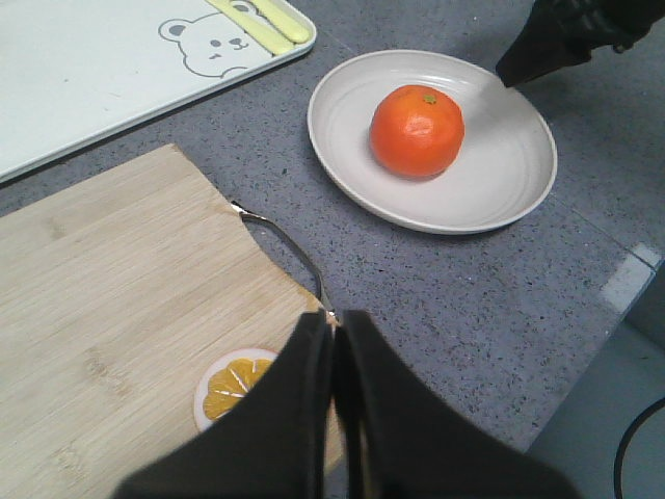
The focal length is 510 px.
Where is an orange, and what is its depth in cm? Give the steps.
Pixel: (417, 130)
Edge pixels: (370, 130), (463, 130)
Size in the image = 463 − 370 = 93 px
Real size ≈ 6.9 cm
Distance = focal length × real size / size in the image = 510 × 6.9 / 93 = 37.8 cm
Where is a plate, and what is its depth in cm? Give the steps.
Pixel: (502, 174)
Edge pixels: (310, 102), (552, 183)
Size in the image = √((552 − 310)² + (183 − 102)²) = 255 px
Real size ≈ 19.5 cm
Distance = focal length × real size / size in the image = 510 × 19.5 / 255 = 39.0 cm
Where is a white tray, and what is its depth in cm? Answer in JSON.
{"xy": [90, 68], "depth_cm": 42.9}
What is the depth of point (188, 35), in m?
0.472
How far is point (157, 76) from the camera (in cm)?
43.4
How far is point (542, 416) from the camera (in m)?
0.304
